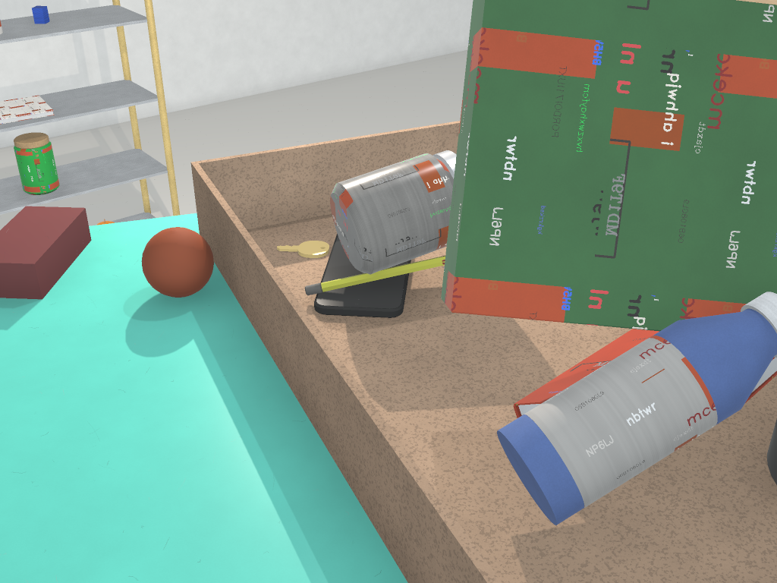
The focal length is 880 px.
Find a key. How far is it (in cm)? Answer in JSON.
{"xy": [308, 249], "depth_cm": 77.7}
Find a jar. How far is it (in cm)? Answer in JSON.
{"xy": [394, 211], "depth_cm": 66.4}
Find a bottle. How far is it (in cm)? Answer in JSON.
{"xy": [640, 407], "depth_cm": 39.7}
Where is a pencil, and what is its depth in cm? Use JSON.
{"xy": [375, 275], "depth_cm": 69.3}
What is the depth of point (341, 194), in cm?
67.2
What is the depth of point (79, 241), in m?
0.78
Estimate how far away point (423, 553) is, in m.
0.42
